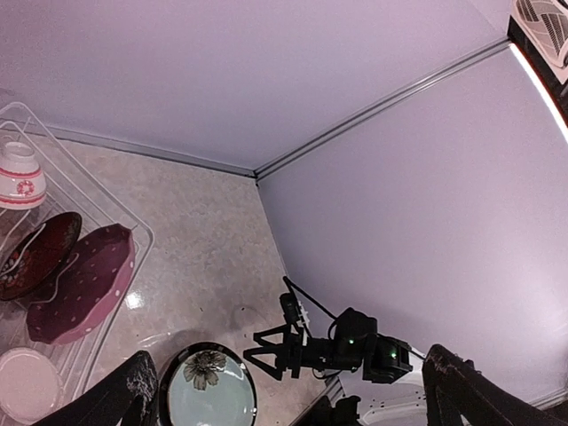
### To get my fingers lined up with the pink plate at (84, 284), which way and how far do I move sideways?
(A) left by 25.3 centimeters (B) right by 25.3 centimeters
A

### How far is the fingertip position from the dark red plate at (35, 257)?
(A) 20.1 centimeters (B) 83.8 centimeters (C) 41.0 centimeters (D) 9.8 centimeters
C

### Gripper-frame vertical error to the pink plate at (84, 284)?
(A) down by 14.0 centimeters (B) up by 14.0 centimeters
A

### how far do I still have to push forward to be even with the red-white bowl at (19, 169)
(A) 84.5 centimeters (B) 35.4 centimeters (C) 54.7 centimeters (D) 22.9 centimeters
D

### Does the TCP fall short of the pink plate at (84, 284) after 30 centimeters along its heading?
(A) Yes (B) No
B

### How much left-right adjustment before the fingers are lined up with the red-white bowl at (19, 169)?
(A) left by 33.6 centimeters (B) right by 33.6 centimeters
A

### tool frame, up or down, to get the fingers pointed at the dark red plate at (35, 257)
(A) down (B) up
A

